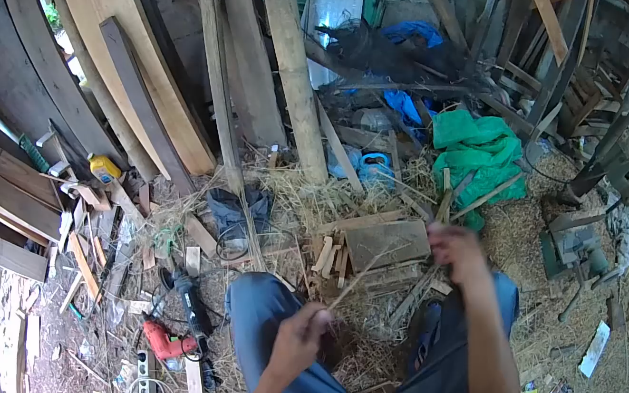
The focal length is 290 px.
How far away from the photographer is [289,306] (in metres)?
0.481

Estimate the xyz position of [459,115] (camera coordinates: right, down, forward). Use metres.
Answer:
(0.454, -0.268, 0.825)

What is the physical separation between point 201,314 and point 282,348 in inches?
25.18

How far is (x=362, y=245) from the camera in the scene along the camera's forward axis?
693 mm

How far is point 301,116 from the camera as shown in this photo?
859mm

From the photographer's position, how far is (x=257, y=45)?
2.760ft

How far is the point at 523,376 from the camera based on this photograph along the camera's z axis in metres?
0.631

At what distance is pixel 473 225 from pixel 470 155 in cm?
22.8

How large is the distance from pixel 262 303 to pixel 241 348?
8.7 cm

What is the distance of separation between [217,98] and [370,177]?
556mm

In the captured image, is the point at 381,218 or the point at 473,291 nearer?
the point at 473,291

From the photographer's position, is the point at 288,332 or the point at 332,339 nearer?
the point at 288,332

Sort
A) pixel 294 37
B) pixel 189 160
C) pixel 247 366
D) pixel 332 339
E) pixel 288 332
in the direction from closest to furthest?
1. pixel 288 332
2. pixel 247 366
3. pixel 294 37
4. pixel 332 339
5. pixel 189 160

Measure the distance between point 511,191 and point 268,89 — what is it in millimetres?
908

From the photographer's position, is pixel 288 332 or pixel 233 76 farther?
pixel 233 76

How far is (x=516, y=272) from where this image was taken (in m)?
0.772

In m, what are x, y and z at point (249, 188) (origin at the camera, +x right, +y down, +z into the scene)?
(-0.234, -0.030, 1.047)

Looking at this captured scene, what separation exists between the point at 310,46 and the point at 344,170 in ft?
1.671

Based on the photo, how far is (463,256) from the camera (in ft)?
1.297

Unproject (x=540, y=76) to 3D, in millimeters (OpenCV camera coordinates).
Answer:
(1093, -633, 1039)

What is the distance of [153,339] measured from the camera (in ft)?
2.637

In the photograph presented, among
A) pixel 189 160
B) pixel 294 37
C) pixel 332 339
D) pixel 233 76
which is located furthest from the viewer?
pixel 189 160

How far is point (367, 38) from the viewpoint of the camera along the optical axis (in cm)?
88.3
